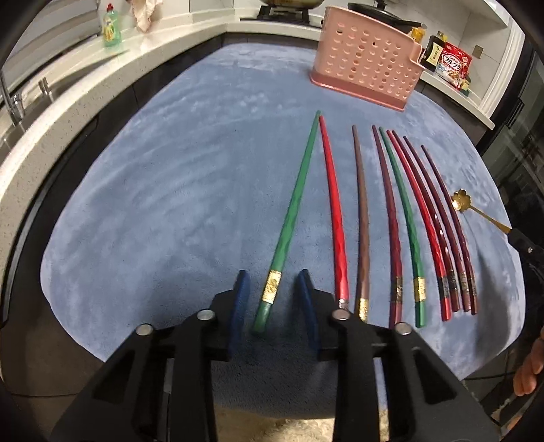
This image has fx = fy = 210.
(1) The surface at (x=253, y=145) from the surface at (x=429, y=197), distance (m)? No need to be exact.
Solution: 0.19 m
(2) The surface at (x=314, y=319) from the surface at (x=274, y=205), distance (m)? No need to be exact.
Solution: 0.09 m
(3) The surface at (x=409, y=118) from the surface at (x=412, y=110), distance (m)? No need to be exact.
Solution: 0.07 m
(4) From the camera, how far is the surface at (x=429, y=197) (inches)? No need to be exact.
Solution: 7 in
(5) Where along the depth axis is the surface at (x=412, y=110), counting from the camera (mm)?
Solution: 320 mm
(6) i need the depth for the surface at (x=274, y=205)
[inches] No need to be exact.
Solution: 6 in
